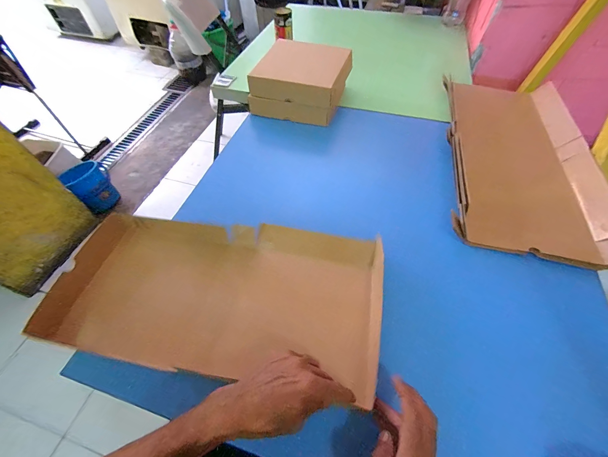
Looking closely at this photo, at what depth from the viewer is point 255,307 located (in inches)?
18.05

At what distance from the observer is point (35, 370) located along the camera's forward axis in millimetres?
1167

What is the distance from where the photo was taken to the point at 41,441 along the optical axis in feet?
3.806

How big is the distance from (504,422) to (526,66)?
3.504 ft

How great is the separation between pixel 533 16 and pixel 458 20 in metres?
0.364

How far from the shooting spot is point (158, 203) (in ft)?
5.758

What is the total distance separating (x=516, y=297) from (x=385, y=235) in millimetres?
369

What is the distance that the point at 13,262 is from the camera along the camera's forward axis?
4.043 ft

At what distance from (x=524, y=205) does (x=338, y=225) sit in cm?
47.8

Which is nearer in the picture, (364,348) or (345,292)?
(364,348)

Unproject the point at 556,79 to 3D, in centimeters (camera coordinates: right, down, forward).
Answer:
(87.9, -51.6, 93.5)

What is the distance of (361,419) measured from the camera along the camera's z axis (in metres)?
0.359

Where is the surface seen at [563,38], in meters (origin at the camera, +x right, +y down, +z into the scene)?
(0.762, -0.558, 0.789)

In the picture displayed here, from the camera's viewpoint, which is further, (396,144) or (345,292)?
(396,144)

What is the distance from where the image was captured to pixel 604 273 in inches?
43.24

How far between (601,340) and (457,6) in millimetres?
1268

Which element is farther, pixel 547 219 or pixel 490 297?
pixel 490 297

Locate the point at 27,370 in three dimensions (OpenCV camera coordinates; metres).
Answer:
(-1.181, 0.605, 1.148)

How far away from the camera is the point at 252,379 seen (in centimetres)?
30.6

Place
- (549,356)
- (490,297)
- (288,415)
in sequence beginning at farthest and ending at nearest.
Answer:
(490,297) > (549,356) > (288,415)

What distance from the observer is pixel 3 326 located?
1.298 m

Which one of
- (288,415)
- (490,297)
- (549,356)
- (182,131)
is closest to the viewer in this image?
(288,415)

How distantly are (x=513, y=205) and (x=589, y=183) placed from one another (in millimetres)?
130
